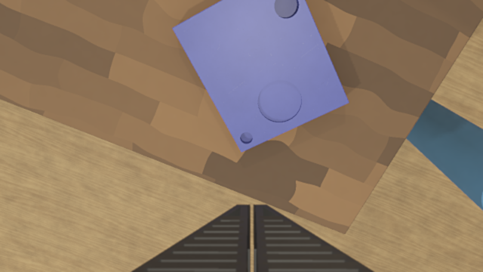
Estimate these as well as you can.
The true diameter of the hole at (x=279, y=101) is 51 millimetres.
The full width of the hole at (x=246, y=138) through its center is 15 millimetres.
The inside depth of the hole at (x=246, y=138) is 7 millimetres.
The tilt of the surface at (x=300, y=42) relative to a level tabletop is 0°.
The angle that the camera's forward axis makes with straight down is 21°.
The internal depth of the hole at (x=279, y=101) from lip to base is 3 millimetres.
